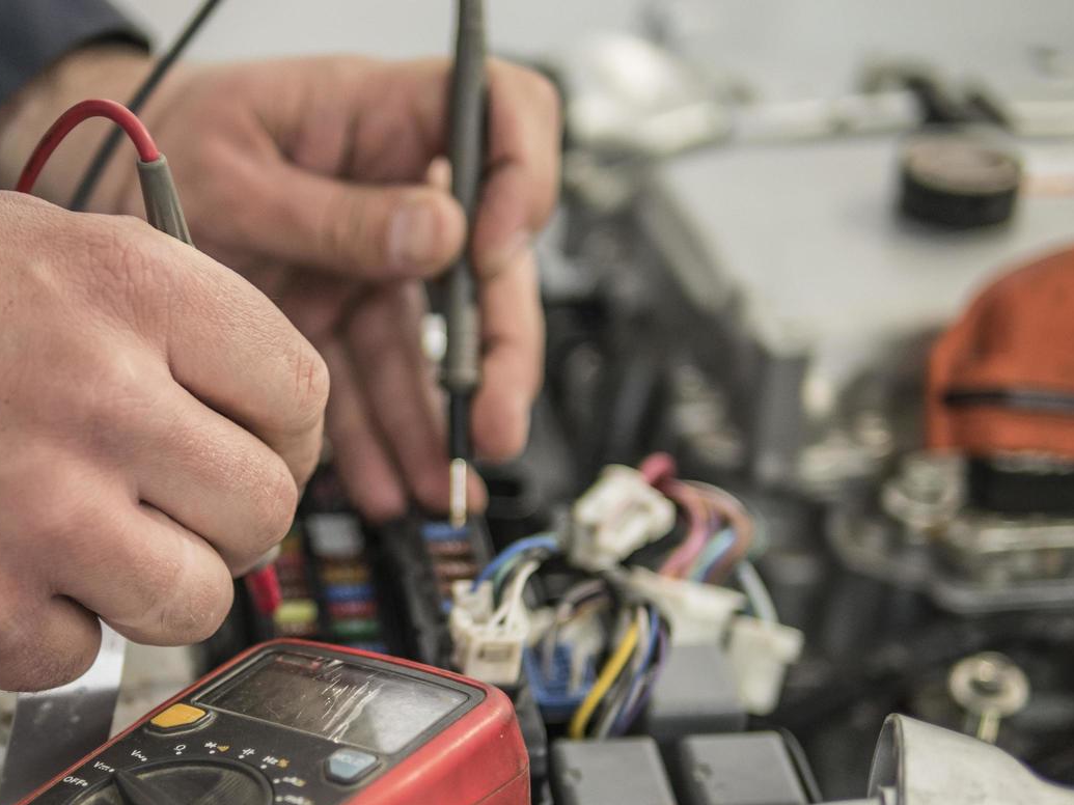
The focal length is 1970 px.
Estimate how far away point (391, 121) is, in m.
0.704
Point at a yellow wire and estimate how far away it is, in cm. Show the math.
Location: (605, 682)
Opposite edges: (571, 737), (638, 619)
Span in pixels = √((638 - 571)² + (737 - 619)²) = 136 px
Actual span ≈ 3.7 cm
Distance from the camera = focal length × actual span / span in pixels = 1970 × 3.7 / 136 = 53.6 cm
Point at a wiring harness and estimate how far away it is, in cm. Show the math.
Location: (623, 601)
Opposite edges: (456, 643), (753, 567)
Span in pixels = √((753 - 456)² + (643 - 567)²) = 307 px
Actual span ≈ 9.0 cm
Distance from the camera = focal length × actual span / span in pixels = 1970 × 9.0 / 307 = 57.8 cm
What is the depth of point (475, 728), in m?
0.475
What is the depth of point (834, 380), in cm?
71.5
